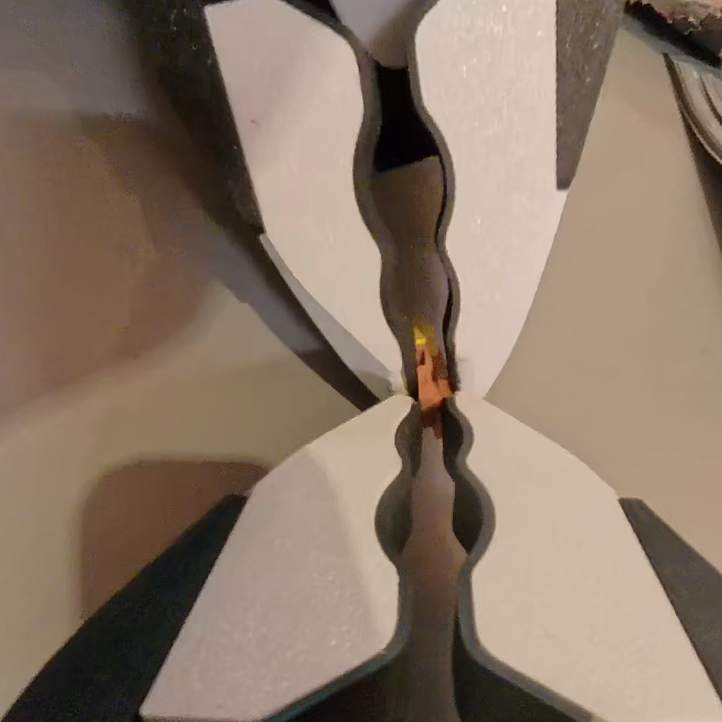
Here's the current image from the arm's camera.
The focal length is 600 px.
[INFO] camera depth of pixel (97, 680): 6.7 cm
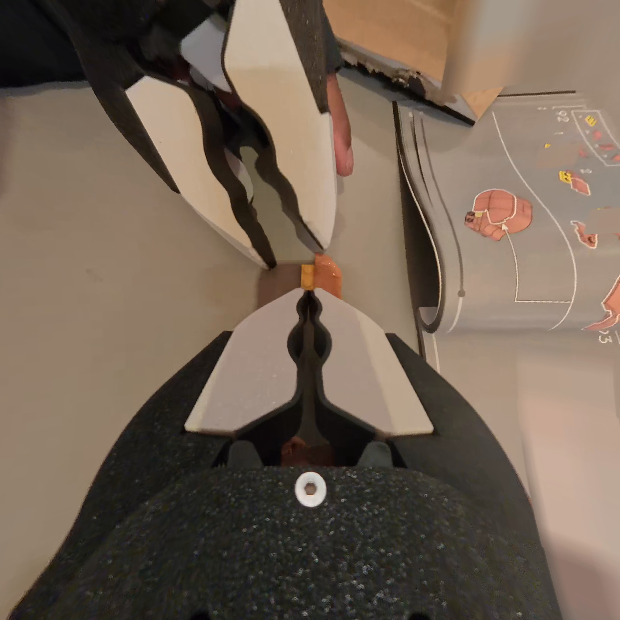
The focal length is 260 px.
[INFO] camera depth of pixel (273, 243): 16.4 cm
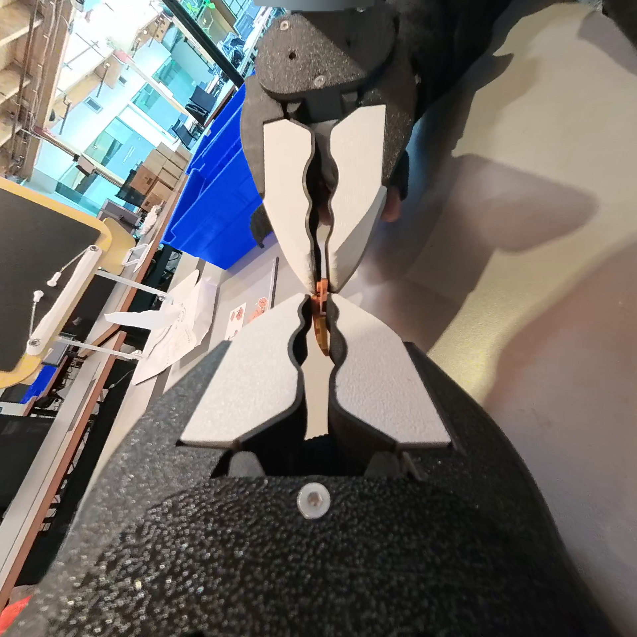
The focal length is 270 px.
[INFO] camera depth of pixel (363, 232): 13.0 cm
